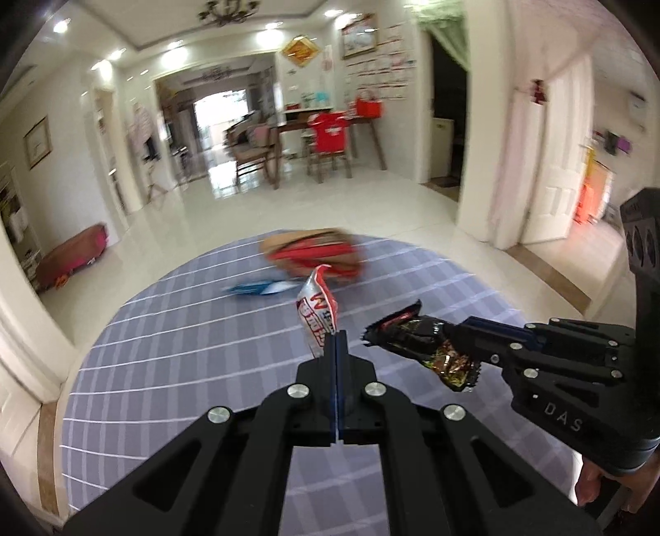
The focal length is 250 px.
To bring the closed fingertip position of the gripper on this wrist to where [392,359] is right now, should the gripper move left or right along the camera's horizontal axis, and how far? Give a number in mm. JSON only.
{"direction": "right", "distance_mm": 52}

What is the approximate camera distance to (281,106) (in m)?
3.352

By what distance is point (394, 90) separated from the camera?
85.25 inches

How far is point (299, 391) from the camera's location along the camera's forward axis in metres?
0.077

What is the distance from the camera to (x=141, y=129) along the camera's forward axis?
7.634 feet

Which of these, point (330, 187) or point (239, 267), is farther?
point (330, 187)

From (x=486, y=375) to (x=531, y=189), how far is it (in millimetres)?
1747

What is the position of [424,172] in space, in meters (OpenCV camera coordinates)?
(0.986, -1.112, 2.445)

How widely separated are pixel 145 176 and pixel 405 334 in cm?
418.9

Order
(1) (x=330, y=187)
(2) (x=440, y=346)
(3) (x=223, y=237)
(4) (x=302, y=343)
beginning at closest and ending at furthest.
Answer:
(2) (x=440, y=346) < (4) (x=302, y=343) < (3) (x=223, y=237) < (1) (x=330, y=187)

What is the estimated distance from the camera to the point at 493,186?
1302mm

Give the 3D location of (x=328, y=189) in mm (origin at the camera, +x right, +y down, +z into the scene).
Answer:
(-43, -876, 2470)

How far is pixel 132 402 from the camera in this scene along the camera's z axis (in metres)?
0.164

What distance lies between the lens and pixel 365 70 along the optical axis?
238.7cm

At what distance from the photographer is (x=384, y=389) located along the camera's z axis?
78 millimetres

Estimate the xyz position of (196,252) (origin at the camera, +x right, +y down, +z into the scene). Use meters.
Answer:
(-1.011, -0.171, 1.685)

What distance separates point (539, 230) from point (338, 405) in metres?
2.154

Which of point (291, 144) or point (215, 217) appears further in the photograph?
point (291, 144)

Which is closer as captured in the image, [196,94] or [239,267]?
[239,267]

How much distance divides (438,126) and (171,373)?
113.69 inches

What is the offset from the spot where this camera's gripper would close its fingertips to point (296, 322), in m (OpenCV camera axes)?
(-0.036, 0.011, 0.118)

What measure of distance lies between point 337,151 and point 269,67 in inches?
118.84

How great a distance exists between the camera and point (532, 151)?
41.23 inches

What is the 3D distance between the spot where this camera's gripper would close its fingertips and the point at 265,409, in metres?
0.067

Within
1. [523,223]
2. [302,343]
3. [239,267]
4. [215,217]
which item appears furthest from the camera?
[215,217]

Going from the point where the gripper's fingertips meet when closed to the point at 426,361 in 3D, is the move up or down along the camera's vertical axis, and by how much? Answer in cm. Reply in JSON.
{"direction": "down", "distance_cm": 2.2}

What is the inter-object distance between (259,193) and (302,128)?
0.842 meters
